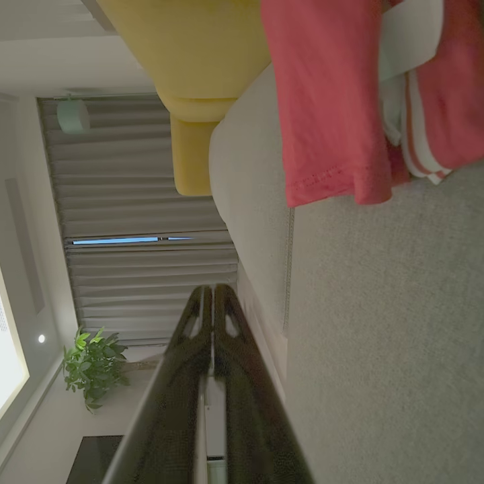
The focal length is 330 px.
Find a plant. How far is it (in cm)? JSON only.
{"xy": [93, 360], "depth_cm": 345.8}
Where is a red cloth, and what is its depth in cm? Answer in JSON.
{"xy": [461, 122], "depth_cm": 11.5}
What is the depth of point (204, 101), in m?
1.53
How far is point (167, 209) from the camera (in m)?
3.78
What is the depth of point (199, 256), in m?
3.99
